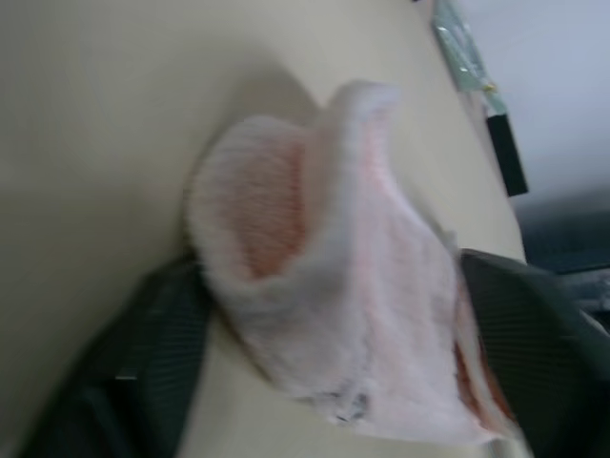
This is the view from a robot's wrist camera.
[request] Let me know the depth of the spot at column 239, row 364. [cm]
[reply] About 8.6 cm
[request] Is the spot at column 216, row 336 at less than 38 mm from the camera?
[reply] No
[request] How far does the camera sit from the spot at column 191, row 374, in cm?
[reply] About 7.4 cm
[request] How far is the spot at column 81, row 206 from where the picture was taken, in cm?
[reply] About 7.8 cm
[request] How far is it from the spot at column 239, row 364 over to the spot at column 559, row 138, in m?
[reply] About 0.995 m
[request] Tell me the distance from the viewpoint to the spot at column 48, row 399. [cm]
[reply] About 6.9 cm
